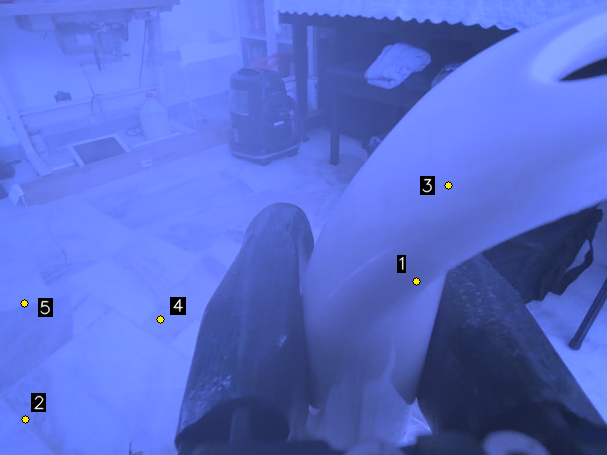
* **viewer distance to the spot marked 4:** 105.4 cm
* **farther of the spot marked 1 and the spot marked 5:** The spot marked 5
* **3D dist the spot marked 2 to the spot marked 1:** 107.8 cm
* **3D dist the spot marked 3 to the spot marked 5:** 136.1 cm
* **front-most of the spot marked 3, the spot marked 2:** The spot marked 3
